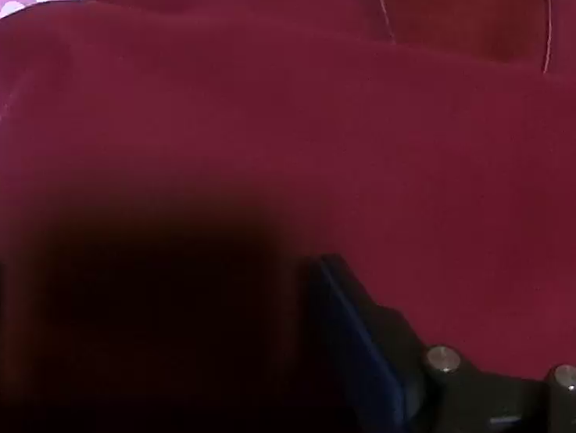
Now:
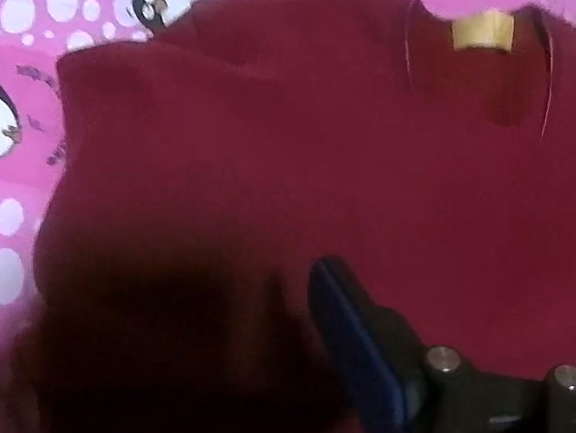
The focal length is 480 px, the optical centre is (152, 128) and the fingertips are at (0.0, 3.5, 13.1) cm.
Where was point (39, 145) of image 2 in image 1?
out of view
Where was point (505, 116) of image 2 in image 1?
[500, 51]
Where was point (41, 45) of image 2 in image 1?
out of view
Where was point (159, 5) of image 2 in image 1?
out of view
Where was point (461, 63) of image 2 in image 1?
out of view
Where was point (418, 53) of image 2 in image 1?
out of view
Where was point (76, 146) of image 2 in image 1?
out of view
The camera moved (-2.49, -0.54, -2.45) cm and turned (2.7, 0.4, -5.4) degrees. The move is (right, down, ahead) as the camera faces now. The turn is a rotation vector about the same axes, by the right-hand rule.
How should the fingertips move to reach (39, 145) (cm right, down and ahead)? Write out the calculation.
In image 1: out of view, so can't triangulate
Estimated depth ≈ 20.9 cm
Right of the camera = (x - centre x) × depth / focal length = (39 - 152) × 20.9 / 480 = -4.9 cm
Down from the camera = (y - centre y) × depth / focal length = (145 - 128) × 20.9 / 480 = 0.7 cm
From the fingertips = (right, down, depth) - fingertips = (-4.9, 0.7, 20.9) - (0.0, 3.5, 13.1) = (-4.9, -2.8, 7.8) cm
Between the fingers? no
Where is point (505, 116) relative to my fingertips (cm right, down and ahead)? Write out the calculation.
In image 1: (500, 51)
Lens distortion: too large to triangulate
Estimated depth ≈ 19.3 cm
Right of the camera ≈ 17.7 cm
Down from the camera ≈ -0.6 cm
From the fingertips = (right, down, depth) - fingertips = (17.7, -0.6, 19.3) - (0.0, 3.5, 13.1) = (17.7, -4.1, 6.2) cm
Between the fingers? no
